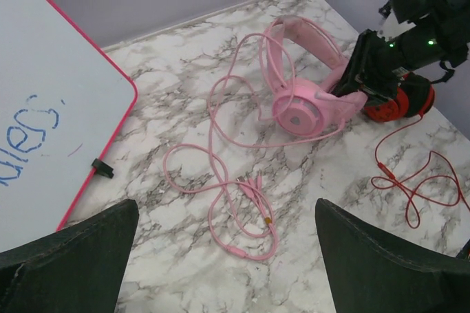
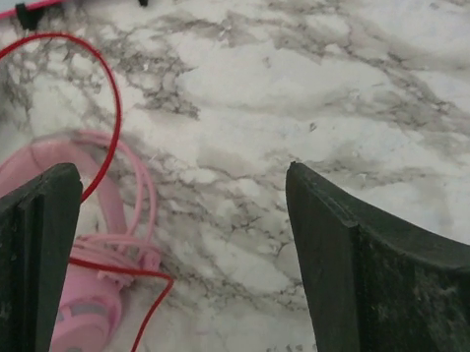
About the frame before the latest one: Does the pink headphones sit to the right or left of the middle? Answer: right
